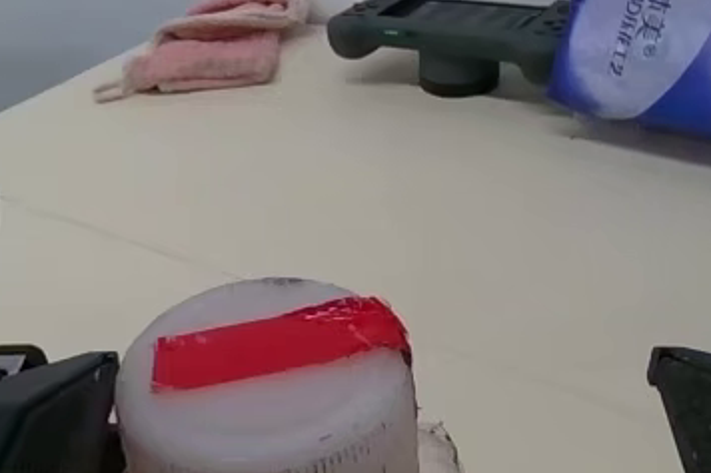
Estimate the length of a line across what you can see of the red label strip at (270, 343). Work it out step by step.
Actual size ≈ 3.2 cm
Edge pixels: (155, 358), (402, 326)
Size in pixels = √((402 - 155)² + (358 - 326)²) = 249 px
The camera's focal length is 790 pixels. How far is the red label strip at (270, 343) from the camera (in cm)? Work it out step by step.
Distance from the camera = focal length · actual size / size in pixels = 790 · 3.2 / 249 = 10.2 cm
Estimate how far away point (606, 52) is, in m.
0.483
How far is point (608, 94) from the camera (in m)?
0.489
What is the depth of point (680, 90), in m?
0.461
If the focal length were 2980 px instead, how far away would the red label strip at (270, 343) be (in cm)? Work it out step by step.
Distance from the camera = focal length · actual size / size in pixels = 2980 · 3.2 / 249 = 38.3 cm
